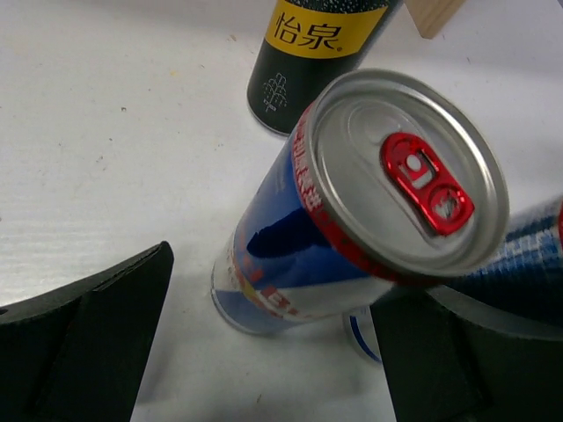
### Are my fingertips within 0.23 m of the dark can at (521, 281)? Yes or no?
yes

